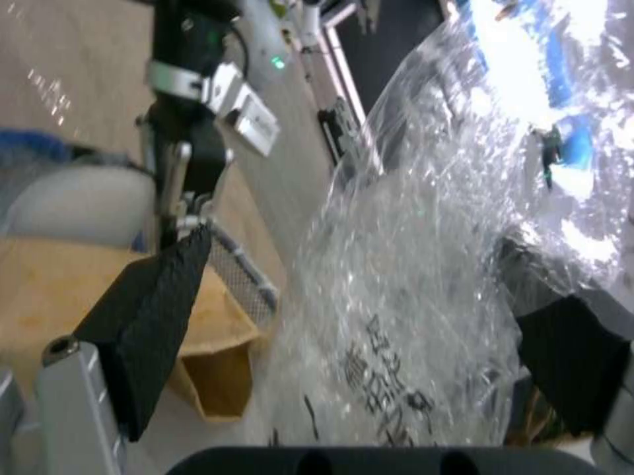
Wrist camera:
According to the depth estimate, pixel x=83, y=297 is 156mm from the camera.
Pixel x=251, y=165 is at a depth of 1190mm.
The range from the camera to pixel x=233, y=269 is 283mm.
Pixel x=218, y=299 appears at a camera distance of 237mm.
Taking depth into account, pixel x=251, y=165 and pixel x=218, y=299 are 997mm apart.
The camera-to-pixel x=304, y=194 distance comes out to 1711mm.
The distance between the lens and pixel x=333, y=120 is 2922mm.
